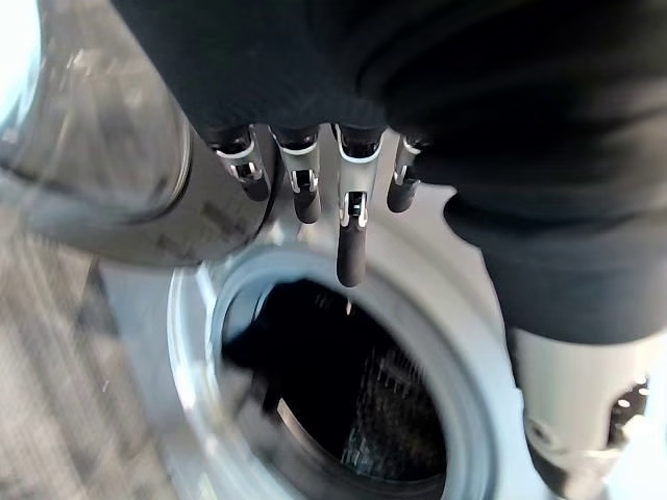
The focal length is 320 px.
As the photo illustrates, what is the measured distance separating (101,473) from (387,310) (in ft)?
1.89

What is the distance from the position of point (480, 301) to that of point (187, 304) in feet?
1.10

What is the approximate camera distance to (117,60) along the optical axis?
0.629 feet

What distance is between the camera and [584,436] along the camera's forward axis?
0.08m

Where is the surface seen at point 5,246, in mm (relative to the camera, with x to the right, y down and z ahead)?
(-485, -34, 469)

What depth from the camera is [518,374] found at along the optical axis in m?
0.09

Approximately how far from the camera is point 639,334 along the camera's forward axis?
63 mm

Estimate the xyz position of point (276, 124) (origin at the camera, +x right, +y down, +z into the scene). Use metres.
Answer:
(-0.017, -0.038, 0.085)

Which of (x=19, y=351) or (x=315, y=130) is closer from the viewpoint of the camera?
(x=315, y=130)

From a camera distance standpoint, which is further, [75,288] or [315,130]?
[75,288]

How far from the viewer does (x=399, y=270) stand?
240mm

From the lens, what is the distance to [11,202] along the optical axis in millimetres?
263

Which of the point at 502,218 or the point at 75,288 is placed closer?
the point at 502,218

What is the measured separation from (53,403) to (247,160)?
0.58 meters

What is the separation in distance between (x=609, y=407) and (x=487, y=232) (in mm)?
52

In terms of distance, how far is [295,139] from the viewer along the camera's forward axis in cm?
12.3

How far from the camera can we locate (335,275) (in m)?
0.28
